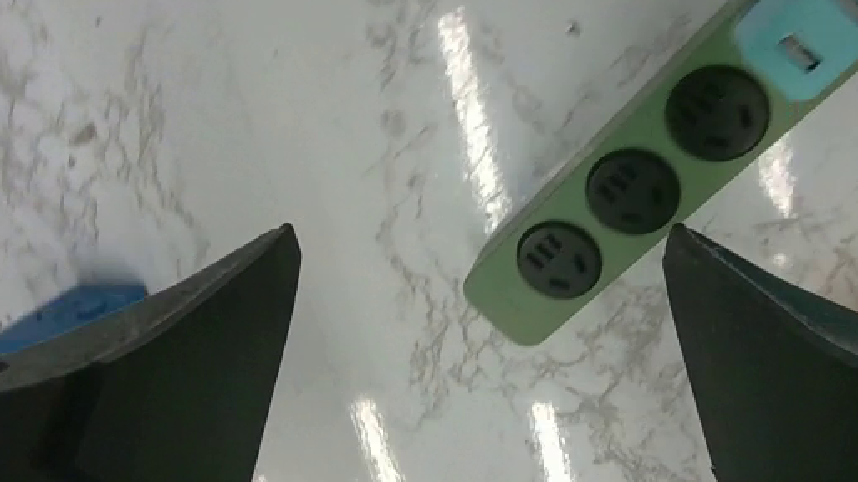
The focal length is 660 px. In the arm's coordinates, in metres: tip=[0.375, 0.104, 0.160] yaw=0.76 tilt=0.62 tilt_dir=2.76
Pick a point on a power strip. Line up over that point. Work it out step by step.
Power strip: at (676, 154)
Where the gripper would land: (577, 101)
Gap right in the image ~ 0.043 m
Gap up in the image ~ -0.012 m
Image right, in the arm's axes = (cos(yaw), sin(yaw)) = (cos(0.76), sin(0.76)) = (0.725, 0.689)
Image up, in the arm's axes = (-sin(yaw), cos(yaw)) = (-0.689, 0.725)
Move = gap right * image right + gap up * image up = 0.043 * (0.725, 0.689) + (-0.012) * (-0.689, 0.725) = (0.039, 0.021) m
Target = tip + move = (0.375, 0.104) + (0.039, 0.021) = (0.414, 0.125) m
Distance to move = sqrt(0.039**2 + 0.021**2) = 0.044 m
Lined up already (within 0.02 m)? 0.044 >= 0.02, so no
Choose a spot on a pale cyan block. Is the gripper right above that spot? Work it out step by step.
Pale cyan block: at (825, 20)
Where the gripper would land: (577, 101)
Gap right in the image ~ 0.079 m
Gap up in the image ~ 0.045 m
Image right, in the arm's axes = (cos(yaw), sin(yaw)) = (cos(0.76), sin(0.76)) = (0.725, 0.689)
Image up, in the arm's axes = (-sin(yaw), cos(yaw)) = (-0.689, 0.725)
Move = gap right * image right + gap up * image up = 0.079 * (0.725, 0.689) + 0.045 * (-0.689, 0.725) = (0.026, 0.087) m
Target = tip + move = (0.375, 0.104) + (0.026, 0.087) = (0.401, 0.191) m
Distance to move = sqrt(0.026**2 + 0.087**2) = 0.091 m
Lined up (within 0.02 m)? 0.091 >= 0.02, so no
